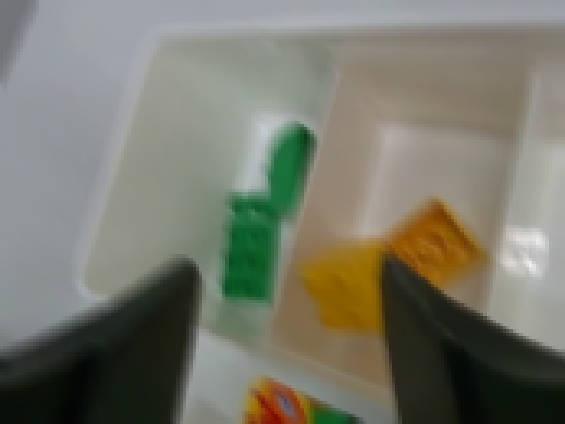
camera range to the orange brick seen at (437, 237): 231 mm
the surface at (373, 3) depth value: 307 mm
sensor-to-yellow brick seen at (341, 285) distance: 221 mm
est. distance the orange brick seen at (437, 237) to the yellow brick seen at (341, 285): 51 mm
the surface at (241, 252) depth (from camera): 304 mm
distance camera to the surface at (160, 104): 274 mm
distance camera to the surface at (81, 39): 477 mm
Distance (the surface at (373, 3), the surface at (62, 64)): 318 mm
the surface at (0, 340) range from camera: 435 mm
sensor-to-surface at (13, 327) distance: 429 mm
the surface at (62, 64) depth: 484 mm
